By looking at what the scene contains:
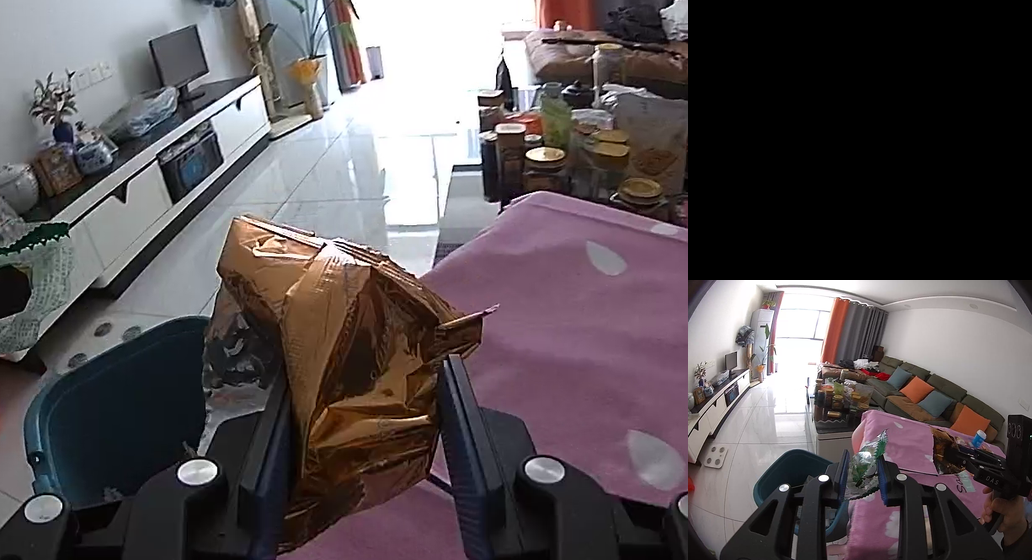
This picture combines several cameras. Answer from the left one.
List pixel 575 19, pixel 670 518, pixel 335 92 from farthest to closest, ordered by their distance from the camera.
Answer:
pixel 335 92
pixel 575 19
pixel 670 518

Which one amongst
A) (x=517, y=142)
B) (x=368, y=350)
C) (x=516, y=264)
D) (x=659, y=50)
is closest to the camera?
(x=368, y=350)

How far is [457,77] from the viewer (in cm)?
365.4

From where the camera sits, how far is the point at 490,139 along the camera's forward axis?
3.779ft

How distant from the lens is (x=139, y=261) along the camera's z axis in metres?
1.985

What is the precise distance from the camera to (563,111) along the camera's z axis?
3.324 ft

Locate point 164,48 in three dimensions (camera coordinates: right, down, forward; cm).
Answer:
(-95.8, -119.4, 241.5)

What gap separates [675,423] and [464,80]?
3.745 meters

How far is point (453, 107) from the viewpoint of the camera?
10.071ft

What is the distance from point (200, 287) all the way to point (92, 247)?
0.437 metres

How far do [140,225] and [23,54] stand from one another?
88.6cm

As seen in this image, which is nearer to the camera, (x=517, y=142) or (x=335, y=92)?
(x=517, y=142)

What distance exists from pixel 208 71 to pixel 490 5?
7.665ft

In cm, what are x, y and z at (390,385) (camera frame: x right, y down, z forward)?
(1.0, 2.3, 11.1)

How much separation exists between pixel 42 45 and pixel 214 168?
3.400 ft

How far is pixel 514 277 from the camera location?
12.89 inches

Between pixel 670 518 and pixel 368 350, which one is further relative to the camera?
pixel 368 350

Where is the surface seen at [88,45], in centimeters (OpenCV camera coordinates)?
(-119.0, -104.7, 198.8)

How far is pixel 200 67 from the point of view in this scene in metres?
2.709

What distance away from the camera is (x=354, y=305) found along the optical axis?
0.112m

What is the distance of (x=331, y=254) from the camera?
12.3 cm

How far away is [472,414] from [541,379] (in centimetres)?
18.3
